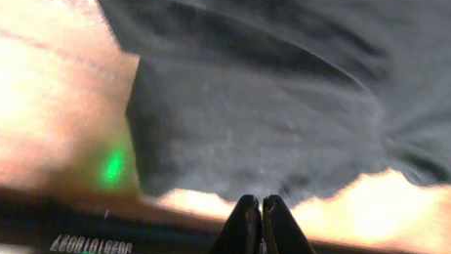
You point straight at the black garment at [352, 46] after moving 0.039 m to the right and 0.033 m up.
From the look of it, the black garment is 0.135 m from the camera.
